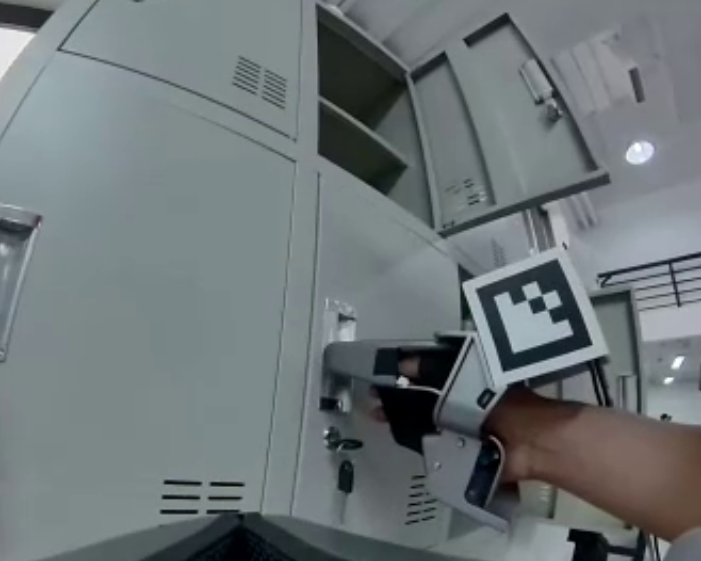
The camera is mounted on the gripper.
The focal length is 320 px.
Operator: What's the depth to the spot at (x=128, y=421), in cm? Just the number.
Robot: 16.2
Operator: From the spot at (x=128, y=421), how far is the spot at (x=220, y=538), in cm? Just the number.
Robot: 14.1
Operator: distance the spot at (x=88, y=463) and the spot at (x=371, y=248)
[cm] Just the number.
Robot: 35.6
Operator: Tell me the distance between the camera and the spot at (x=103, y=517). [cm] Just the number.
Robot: 12.7
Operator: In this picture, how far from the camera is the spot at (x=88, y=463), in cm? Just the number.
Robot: 13.3
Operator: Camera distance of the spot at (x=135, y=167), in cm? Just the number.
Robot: 22.2
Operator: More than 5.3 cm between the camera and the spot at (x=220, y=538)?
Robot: yes
